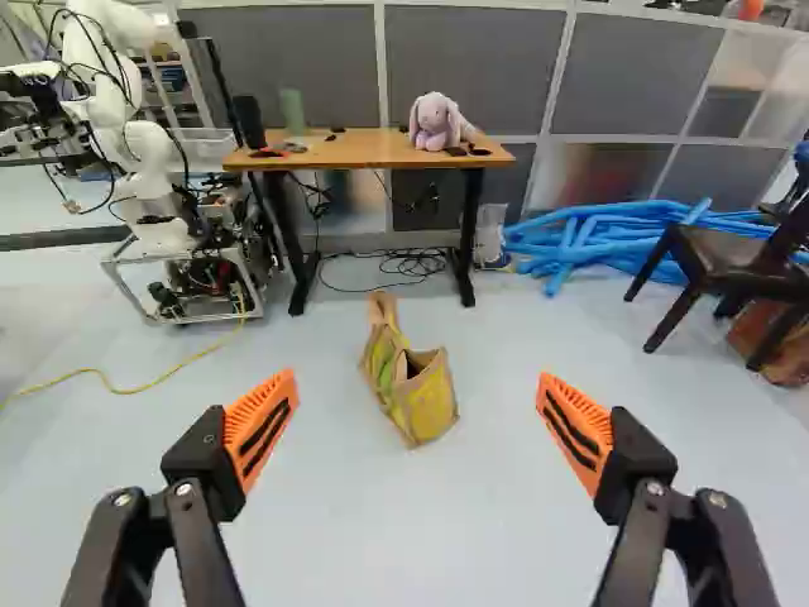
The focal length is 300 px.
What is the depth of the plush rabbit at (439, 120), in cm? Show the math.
Real span ≈ 21.1 cm
Edges: (411, 141), (458, 107)
Span in the image = sqrt((458 - 411)^2 + (141 - 107)^2) = 58 px
Depth = focal length * real span / span in the image = 300 * 21.1 / 58 = 109.1 cm
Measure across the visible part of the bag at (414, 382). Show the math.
Real span ≈ 55.5 cm
Edges: (369, 297), (442, 434)
Span in the image = sqrt((442 - 369)^2 + (434 - 297)^2) = 155 px
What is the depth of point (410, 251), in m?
2.006
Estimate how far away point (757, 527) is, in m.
0.834
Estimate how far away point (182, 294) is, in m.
1.404
